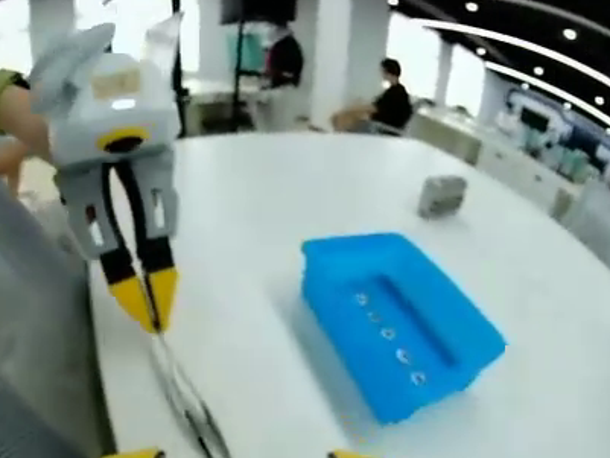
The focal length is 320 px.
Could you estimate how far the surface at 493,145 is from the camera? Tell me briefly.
Approximately 2.31 m.
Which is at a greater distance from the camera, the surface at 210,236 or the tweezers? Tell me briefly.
The farther one is the surface at 210,236.
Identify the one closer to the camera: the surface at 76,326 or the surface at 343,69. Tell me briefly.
Should be the surface at 76,326.
